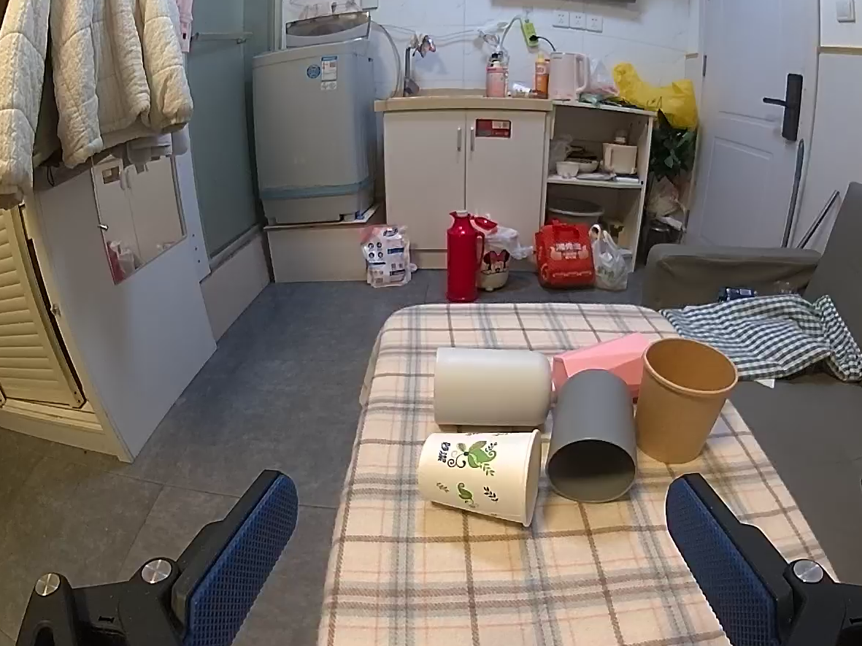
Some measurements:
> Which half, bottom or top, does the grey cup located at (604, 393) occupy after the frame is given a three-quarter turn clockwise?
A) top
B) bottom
A
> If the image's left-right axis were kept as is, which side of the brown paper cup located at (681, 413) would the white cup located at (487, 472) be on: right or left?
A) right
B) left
B
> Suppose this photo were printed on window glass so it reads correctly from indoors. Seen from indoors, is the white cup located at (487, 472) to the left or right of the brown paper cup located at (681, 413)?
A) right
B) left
B
